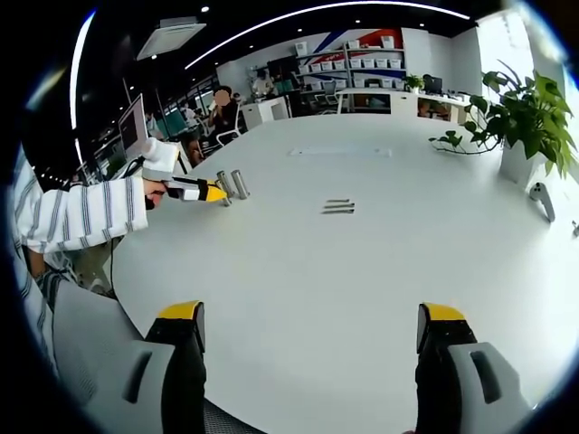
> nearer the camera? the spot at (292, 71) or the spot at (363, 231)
the spot at (363, 231)
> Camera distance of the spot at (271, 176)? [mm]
465 mm
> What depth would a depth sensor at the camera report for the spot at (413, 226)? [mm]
260 mm
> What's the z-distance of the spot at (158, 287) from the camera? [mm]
257 mm
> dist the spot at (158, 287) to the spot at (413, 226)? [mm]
441 mm
